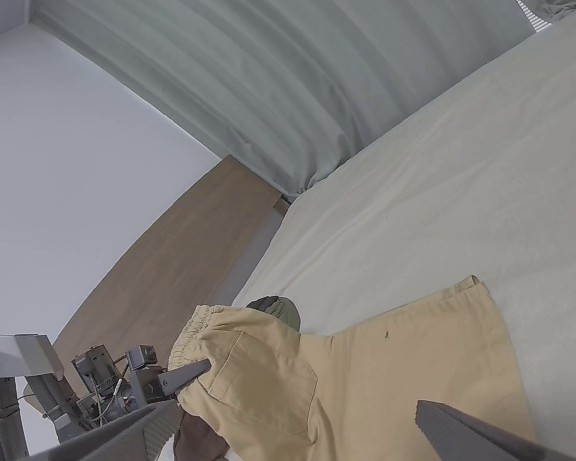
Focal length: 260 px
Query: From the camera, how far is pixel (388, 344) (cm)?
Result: about 27.5 cm
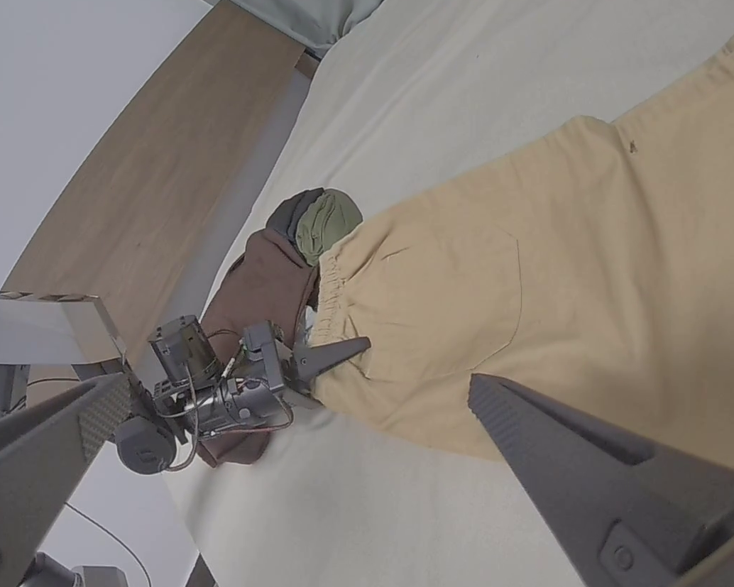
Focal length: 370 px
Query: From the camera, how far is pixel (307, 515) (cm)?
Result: about 35.2 cm
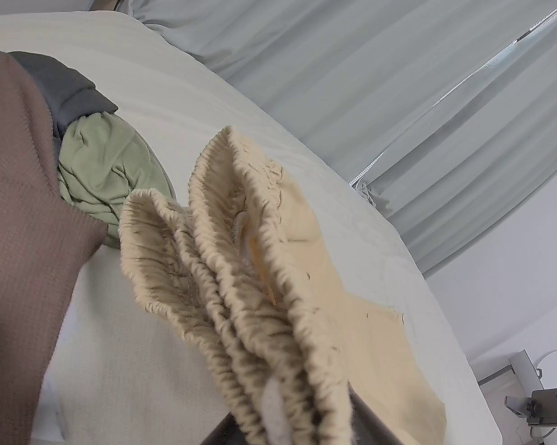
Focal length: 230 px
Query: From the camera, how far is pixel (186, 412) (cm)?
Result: about 11.3 cm
